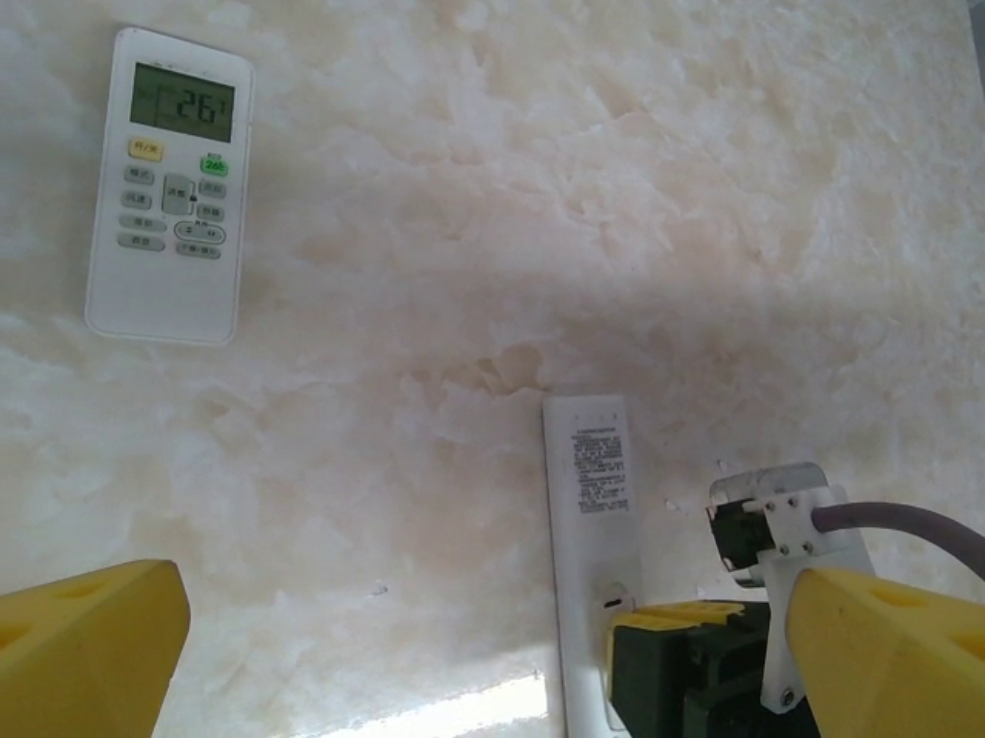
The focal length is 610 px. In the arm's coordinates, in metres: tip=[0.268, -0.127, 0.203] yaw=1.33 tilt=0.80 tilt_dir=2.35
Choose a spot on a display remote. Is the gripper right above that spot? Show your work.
Display remote: at (165, 185)
Going straight down, the gripper lands at: (274, 529)
Error right in the picture ~ -0.056 m
Error up in the picture ~ 0.138 m
Picture right, in the arm's axes = (cos(yaw), sin(yaw)) = (cos(1.33), sin(1.33)) = (0.238, 0.971)
Picture up, in the arm's axes = (-sin(yaw), cos(yaw)) = (-0.971, 0.238)
Move = error right * picture right + error up * picture up = -0.056 * (0.238, 0.971) + 0.138 * (-0.971, 0.238) = (-0.147, -0.022) m
Goal = tip + move = (0.268, -0.127) + (-0.147, -0.022) = (0.121, -0.149) m
Length of the move = sqrt((-0.147)**2 + (-0.022)**2) = 0.149 m
Lined up (within 0.02 m)? 0.149 >= 0.02, so no
